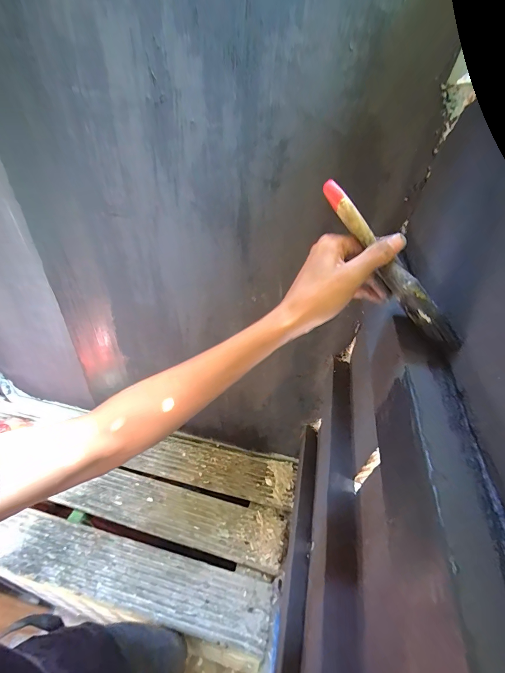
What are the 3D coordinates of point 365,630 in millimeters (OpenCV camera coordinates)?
(122, 317, 326)

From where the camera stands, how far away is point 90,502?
3.007 feet

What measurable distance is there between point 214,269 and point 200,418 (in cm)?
53.7

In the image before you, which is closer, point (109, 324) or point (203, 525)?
point (109, 324)

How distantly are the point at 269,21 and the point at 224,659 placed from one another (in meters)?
1.668

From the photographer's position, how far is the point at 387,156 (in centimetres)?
45.4

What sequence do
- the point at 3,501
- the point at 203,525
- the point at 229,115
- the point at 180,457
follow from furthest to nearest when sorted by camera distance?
the point at 180,457 → the point at 203,525 → the point at 229,115 → the point at 3,501

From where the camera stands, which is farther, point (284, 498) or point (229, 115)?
point (284, 498)

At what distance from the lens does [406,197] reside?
47.6 centimetres

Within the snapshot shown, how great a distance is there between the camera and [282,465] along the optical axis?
3.344ft

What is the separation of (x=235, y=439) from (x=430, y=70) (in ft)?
3.171

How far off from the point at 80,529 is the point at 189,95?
3.563 ft

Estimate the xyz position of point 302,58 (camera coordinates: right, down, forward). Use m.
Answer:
(0.067, -0.375, 0.407)

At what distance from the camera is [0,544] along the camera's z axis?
0.817 metres

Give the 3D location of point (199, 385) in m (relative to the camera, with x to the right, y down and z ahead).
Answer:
(-0.056, 0.052, 0.319)

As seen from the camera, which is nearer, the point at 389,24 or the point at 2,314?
the point at 389,24

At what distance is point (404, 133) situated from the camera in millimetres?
431

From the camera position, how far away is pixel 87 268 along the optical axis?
73.1cm

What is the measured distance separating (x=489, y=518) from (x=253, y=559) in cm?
84.5

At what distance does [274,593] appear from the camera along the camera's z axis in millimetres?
799

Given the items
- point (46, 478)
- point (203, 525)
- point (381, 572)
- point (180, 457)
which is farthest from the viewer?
point (180, 457)

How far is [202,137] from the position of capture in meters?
0.486

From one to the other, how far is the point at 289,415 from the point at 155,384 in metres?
0.606
